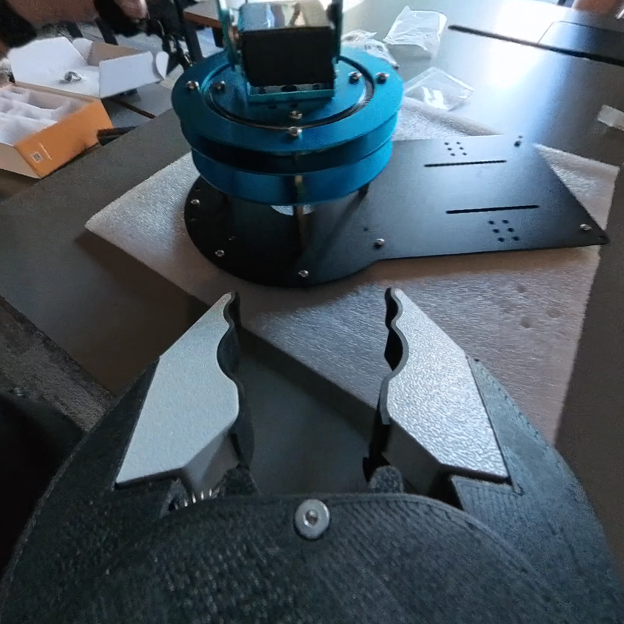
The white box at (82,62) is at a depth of 1074 millimetres.
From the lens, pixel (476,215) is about 203 millimetres away.
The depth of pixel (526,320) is 167 millimetres.
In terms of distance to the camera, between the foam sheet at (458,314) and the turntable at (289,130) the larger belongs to the foam sheet.
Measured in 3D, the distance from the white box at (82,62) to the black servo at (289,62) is 1470 millimetres.
